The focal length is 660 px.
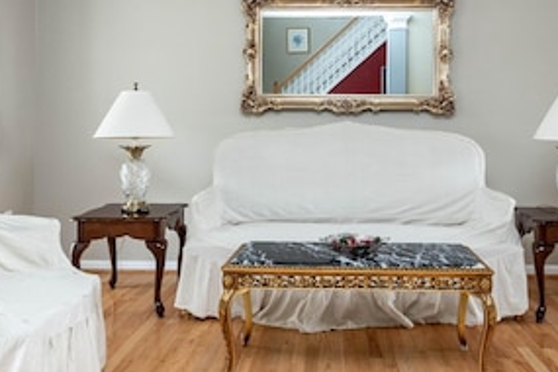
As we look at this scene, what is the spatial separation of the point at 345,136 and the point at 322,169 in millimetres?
293

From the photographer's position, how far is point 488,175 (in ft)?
15.1

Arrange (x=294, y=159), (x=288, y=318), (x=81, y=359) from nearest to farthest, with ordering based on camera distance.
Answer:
(x=81, y=359) < (x=288, y=318) < (x=294, y=159)

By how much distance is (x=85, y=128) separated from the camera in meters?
4.88

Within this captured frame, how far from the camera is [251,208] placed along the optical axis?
4278 mm

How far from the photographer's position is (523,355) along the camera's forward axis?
10.3 ft

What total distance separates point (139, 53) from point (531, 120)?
2.85 m

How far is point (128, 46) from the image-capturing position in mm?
4788

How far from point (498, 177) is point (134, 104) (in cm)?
254

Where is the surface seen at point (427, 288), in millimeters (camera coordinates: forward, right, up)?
(2743, 624, -423)

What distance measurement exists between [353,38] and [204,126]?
48.8 inches

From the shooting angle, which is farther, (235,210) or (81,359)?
(235,210)

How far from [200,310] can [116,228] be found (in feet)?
2.30

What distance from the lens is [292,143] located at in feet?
14.5

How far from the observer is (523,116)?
4.54 m

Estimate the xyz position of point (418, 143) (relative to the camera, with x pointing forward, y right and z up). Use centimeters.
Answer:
(431, 93, 28)

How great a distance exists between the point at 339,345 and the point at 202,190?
5.51ft

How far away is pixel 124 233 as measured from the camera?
3978mm

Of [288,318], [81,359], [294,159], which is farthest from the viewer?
[294,159]

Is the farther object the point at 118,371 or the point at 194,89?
the point at 194,89

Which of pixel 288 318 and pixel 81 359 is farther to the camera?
pixel 288 318

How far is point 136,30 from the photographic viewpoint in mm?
4775

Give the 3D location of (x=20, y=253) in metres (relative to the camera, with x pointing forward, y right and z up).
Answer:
(3.06, -1.13, -0.29)
